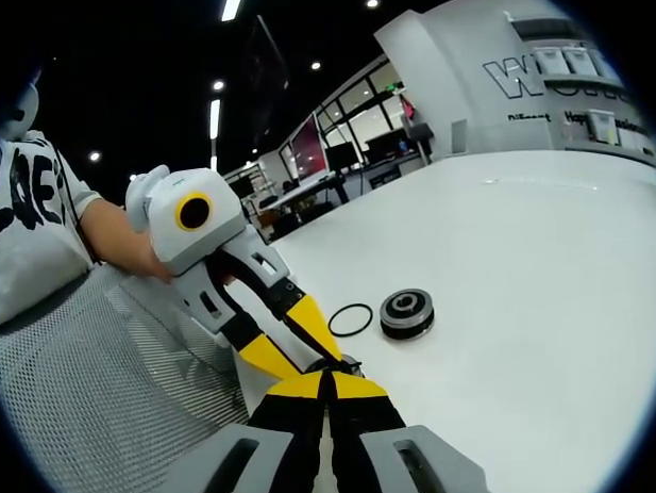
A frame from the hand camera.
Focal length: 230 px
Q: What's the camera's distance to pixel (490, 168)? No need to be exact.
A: Around 52 centimetres.
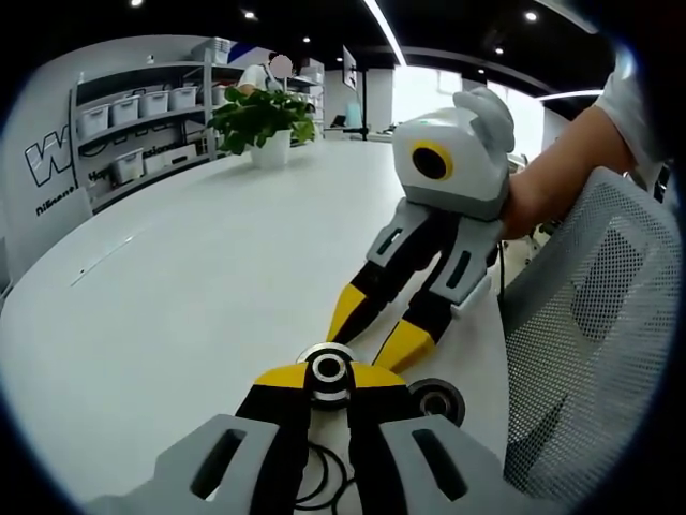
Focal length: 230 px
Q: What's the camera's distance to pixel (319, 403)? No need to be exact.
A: Around 11 centimetres.
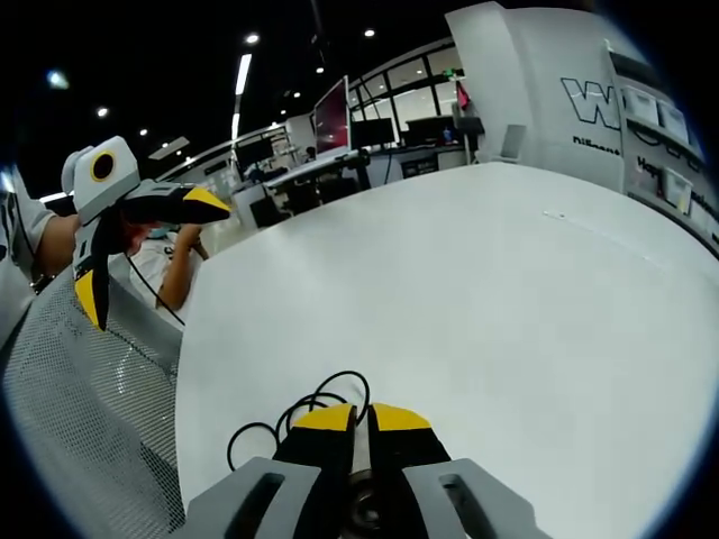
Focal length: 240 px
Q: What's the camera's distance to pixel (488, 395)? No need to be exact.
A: Around 12 centimetres.
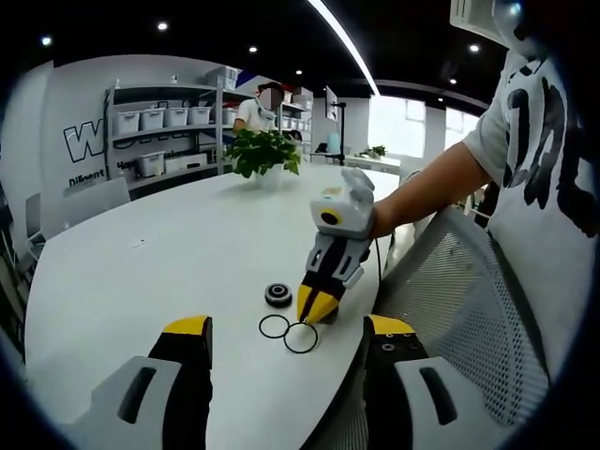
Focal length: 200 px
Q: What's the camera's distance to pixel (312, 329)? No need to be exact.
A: Around 26 centimetres.
